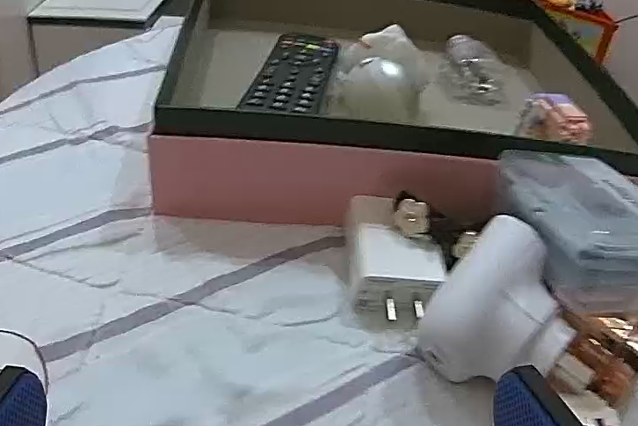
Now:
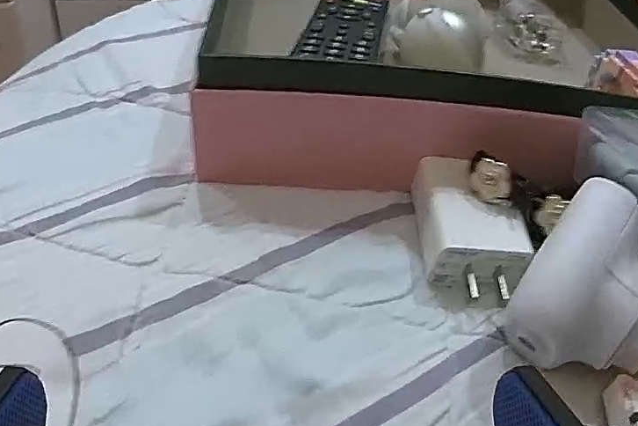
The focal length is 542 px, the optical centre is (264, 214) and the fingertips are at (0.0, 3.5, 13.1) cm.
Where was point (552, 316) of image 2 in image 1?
[455, 337]
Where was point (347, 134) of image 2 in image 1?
[285, 176]
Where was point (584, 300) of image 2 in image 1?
[483, 323]
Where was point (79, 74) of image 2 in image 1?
[52, 111]
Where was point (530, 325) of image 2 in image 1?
[437, 344]
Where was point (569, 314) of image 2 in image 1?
[470, 335]
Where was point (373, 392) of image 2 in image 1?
[298, 399]
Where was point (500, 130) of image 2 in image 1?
[423, 172]
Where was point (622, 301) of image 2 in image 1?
[519, 325]
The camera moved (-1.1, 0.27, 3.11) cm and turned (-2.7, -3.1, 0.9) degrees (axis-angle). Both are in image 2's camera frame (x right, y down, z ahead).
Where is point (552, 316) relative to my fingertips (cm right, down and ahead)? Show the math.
Match in image 1: (455, 337)
Lens distortion: too large to triangulate
Estimated depth ≈ 14.7 cm
Right of the camera ≈ 8.8 cm
Down from the camera ≈ 3.1 cm
From the fingertips = (right, down, depth) - fingertips = (8.8, 3.1, 14.7) - (0.0, 3.5, 13.1) = (8.8, -0.4, 1.6) cm
Would closing now pinch that exact spot? no
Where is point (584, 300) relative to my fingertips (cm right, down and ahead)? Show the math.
Match in image 1: (483, 323)
Lens distortion: too large to triangulate
Estimated depth ≈ 14.3 cm
Right of the camera ≈ 9.8 cm
Down from the camera ≈ 2.6 cm
From the fingertips = (right, down, depth) - fingertips = (9.8, 2.6, 14.3) - (0.0, 3.5, 13.1) = (9.8, -0.9, 1.2) cm
Would closing now pinch that exact spot? no
